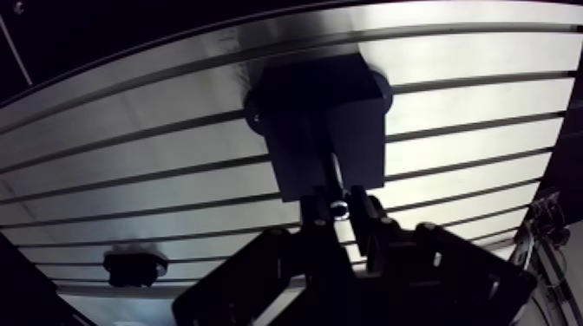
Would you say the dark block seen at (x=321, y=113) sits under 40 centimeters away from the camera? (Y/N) Y
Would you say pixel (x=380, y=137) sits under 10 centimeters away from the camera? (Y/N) N
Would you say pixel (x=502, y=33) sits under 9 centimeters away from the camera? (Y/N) N
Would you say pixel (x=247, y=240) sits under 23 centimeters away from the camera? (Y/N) N
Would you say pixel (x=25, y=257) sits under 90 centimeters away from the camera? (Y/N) Y
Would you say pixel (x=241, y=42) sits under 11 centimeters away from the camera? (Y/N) N
